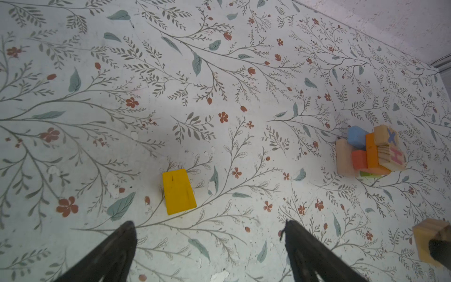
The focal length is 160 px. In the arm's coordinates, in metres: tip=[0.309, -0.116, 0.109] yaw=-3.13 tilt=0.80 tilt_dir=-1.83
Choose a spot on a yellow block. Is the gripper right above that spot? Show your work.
Yellow block: at (179, 192)
Where the gripper would land: (187, 211)
Error right in the picture ≈ -0.013 m
Error up in the picture ≈ 0.020 m
Picture right, in the arm's axes = (cos(yaw), sin(yaw)) = (cos(-3.13), sin(-3.13)) = (-1.000, -0.012)
Picture up, in the arm's axes = (-sin(yaw), cos(yaw)) = (0.012, -1.000)
Move = error right × picture right + error up × picture up = -0.013 × (-1.000, -0.012) + 0.020 × (0.012, -1.000) = (0.013, -0.020) m
Goal = tip + move = (0.309, -0.116) + (0.013, -0.020) = (0.322, -0.136) m
Length of the move = √(0.013² + (-0.020)²) = 0.024 m
Lined up (within 0.02 m)? 0.024 ≥ 0.02, so no
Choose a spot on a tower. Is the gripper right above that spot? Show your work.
Tower: at (370, 150)
Where the gripper would land: (187, 211)
Error right in the picture ≈ 0.294 m
Error up in the picture ≈ 0.079 m
Picture right, in the arm's axes = (cos(yaw), sin(yaw)) = (cos(-3.13), sin(-3.13)) = (-1.000, -0.012)
Picture up, in the arm's axes = (-sin(yaw), cos(yaw)) = (0.012, -1.000)
Move = error right × picture right + error up × picture up = 0.294 × (-1.000, -0.012) + 0.079 × (0.012, -1.000) = (-0.293, -0.083) m
Goal = tip + move = (0.309, -0.116) + (-0.293, -0.083) = (0.016, -0.199) m
Length of the move = √((-0.293)² + (-0.083)²) = 0.305 m
Lined up (within 0.02 m)? 0.305 ≥ 0.02, so no
